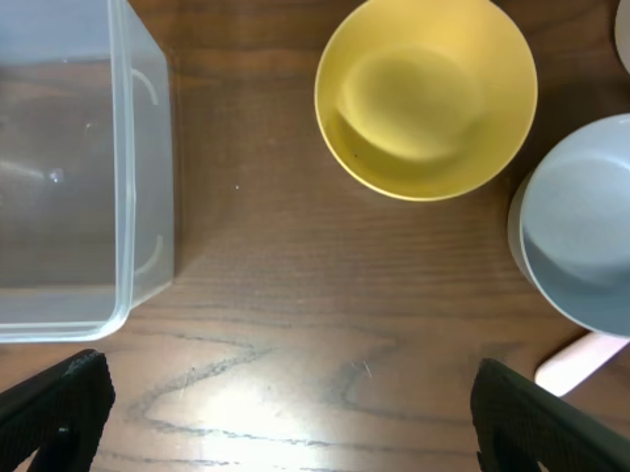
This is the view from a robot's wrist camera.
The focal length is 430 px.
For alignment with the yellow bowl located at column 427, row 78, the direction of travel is right.
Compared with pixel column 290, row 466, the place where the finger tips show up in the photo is higher.
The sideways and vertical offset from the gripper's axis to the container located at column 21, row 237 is 18.7 centimeters to the left and 5.5 centimeters down.
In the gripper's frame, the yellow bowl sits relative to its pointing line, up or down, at 4.9 centimeters up.
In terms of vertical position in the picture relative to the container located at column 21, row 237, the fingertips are further down.
